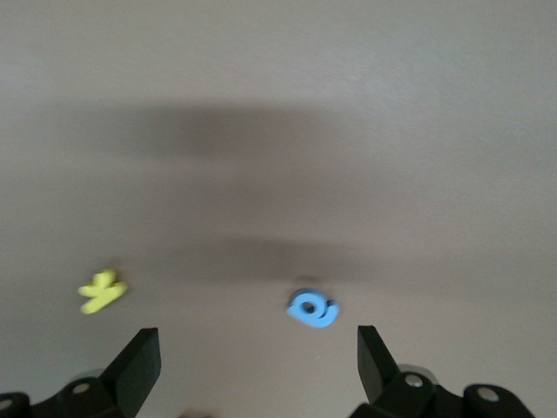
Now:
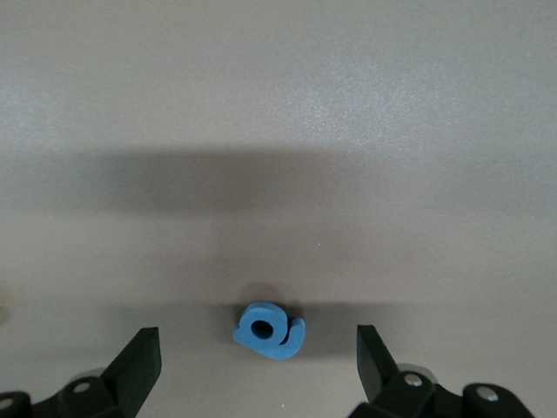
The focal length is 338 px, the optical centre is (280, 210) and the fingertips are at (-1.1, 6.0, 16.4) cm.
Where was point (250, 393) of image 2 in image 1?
[295, 348]
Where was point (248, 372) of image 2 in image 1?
[296, 333]
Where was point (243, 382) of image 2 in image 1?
[291, 341]
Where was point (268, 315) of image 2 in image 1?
[312, 298]
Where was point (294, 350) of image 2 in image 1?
[330, 321]
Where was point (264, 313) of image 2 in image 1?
[309, 297]
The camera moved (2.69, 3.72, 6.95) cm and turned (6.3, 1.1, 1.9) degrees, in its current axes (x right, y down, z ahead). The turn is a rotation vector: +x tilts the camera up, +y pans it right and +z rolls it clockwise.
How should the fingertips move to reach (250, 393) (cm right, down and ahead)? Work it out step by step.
Match in image 1: (295, 348)
Lens distortion: small
Corrected for the turn = (295, 348) rotated by (-6.3, -1.1, -1.9) degrees = (295, 393)
Shift in x = 295 - 250 = 45 px
Pixels from centre = 295 - 280 = 15 px
Depth = (focal length * move right - pixels from centre * move ahead) / shift = (338 * 2.69 - 15 * 6.95) / 45 = (909.22 - 104.25) / 45 = 804.97 / 45 = 17.9 cm
Right of the camera = (x - centre x) * depth / focal length = (250 - 280) * 17.9 / 338 = -1.6 cm
Down from the camera = (y - centre y) * depth / focal length = (393 - 210) * 17.9 / 338 = 9.7 cm
From the fingertips = (right, down, depth) - fingertips = (-1.6, 9.7, 17.9) - (-1.1, 6.0, 16.4) = (-0.5, 3.7, 1.5) cm
Would the fingertips close on that exact spot? no
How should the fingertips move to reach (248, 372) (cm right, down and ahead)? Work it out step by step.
Match in image 1: (296, 333)
Lens distortion: small
Corrected for the turn = (296, 333) rotated by (-6.3, -1.1, -1.9) degrees = (295, 376)
Shift in x = 295 - 248 = 47 px
Pixels from centre = 295 - 280 = 15 px
Depth = (focal length * move right - pixels from centre * move ahead) / shift = (338 * 2.69 - 15 * 6.95) / 47 = (909.22 - 104.25) / 47 = 804.97 / 47 = 17.1 cm
Right of the camera = (x - centre x) * depth / focal length = (248 - 280) * 17.1 / 338 = -1.6 cm
Down from the camera = (y - centre y) * depth / focal length = (372 - 210) * 17.1 / 338 = 8.2 cm
From the fingertips = (right, down, depth) - fingertips = (-1.6, 8.2, 17.1) - (-1.1, 6.0, 16.4) = (-0.5, 2.2, 0.7) cm
Would the fingertips close on that exact spot? no
